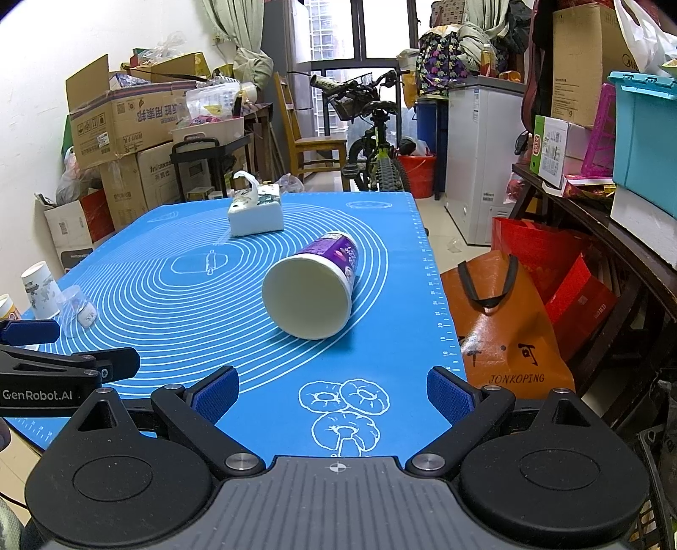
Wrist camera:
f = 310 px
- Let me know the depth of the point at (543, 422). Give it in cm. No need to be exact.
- ~7cm
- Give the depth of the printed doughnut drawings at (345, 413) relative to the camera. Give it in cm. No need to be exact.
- ~22cm
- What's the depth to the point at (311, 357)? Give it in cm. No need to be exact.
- ~27cm
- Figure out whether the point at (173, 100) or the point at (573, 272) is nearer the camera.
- the point at (573, 272)
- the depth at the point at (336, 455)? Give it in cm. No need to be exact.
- ~19cm
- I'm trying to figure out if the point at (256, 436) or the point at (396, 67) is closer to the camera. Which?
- the point at (256, 436)
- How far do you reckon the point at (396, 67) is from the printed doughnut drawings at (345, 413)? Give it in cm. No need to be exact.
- ~313cm
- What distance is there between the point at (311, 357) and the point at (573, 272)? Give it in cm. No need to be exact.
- ~72cm
